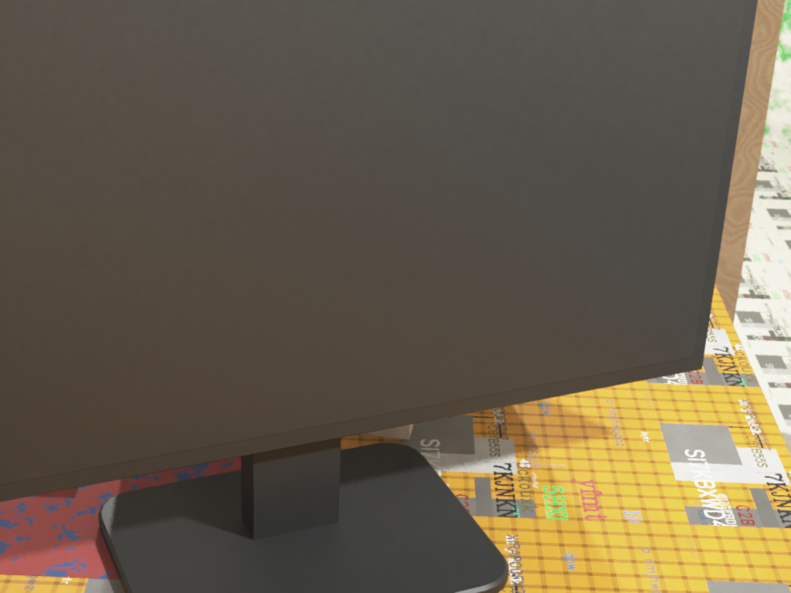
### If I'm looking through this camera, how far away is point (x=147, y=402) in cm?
78.0

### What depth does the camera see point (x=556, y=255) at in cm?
84.9

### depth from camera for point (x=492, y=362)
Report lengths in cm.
86.4

